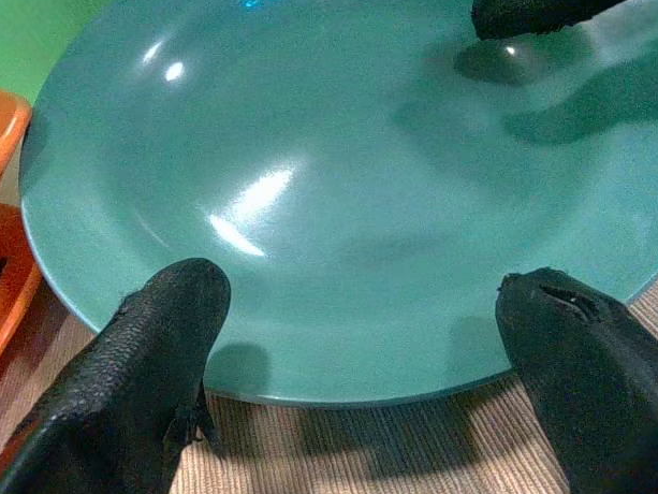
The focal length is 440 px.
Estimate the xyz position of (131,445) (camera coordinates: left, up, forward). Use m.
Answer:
(0.028, -0.028, 0.062)

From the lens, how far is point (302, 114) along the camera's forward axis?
6.74 inches

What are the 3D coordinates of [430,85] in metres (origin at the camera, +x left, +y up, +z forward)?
(-0.038, 0.060, 0.163)

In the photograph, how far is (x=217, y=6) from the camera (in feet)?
0.64

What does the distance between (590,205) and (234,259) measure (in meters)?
0.10

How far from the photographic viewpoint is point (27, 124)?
6.06 inches

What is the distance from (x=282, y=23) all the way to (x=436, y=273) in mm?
139

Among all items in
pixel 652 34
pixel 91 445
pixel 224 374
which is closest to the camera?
pixel 91 445

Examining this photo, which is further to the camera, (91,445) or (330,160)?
(330,160)

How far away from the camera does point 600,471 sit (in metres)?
0.07

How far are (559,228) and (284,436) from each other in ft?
0.30

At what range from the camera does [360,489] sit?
0.10 m

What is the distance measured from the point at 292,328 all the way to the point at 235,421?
0.100 feet

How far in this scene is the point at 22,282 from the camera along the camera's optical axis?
15.1cm

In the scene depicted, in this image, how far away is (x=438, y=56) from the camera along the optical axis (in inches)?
6.59

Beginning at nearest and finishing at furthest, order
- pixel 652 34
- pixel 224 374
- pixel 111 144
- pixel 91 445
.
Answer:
pixel 91 445, pixel 224 374, pixel 652 34, pixel 111 144

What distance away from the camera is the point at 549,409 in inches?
3.13

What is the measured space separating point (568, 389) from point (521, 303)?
0.79 inches

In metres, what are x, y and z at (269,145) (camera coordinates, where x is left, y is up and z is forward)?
(0.022, 0.038, 0.166)

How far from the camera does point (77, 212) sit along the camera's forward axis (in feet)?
0.47

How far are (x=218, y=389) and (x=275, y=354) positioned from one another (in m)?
0.02

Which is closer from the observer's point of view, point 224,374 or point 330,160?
point 224,374

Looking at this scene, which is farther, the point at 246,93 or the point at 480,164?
the point at 246,93
